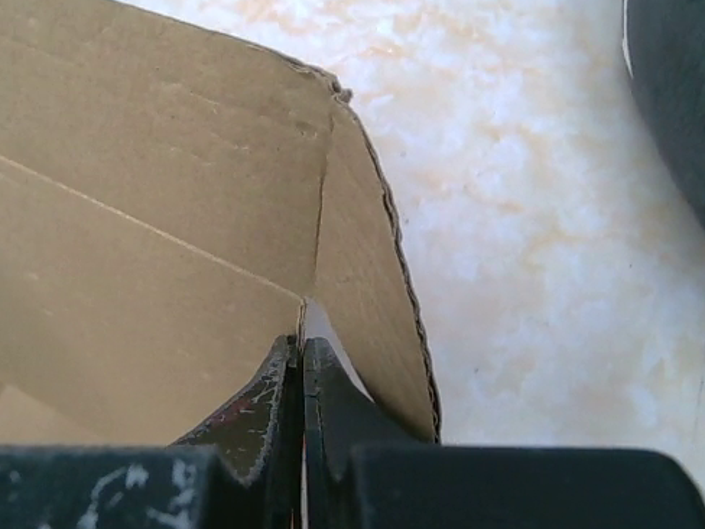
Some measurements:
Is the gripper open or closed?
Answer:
The gripper looks closed, with its finger tips together.
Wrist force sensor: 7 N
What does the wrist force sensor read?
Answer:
7 N
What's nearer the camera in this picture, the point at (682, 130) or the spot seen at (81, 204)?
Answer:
The spot seen at (81, 204).
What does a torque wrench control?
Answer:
How tightly a fastener is turned
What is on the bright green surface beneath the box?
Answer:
The surface isn't green; it's whitish with pale orange-tan mottling.
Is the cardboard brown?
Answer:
Yes, it's brown.
